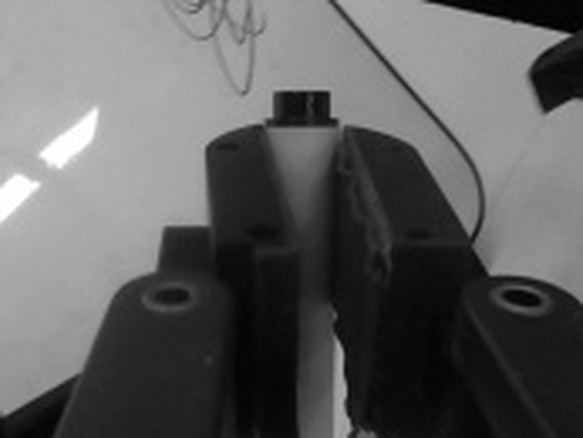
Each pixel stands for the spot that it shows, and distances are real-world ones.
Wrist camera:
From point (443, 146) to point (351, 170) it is 9.2 inches.
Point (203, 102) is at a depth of 10.5 inches.
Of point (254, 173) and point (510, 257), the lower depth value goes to point (254, 173).
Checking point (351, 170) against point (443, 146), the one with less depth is point (351, 170).
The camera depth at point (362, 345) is 3.6 inches.
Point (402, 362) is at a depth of 3.5 inches.
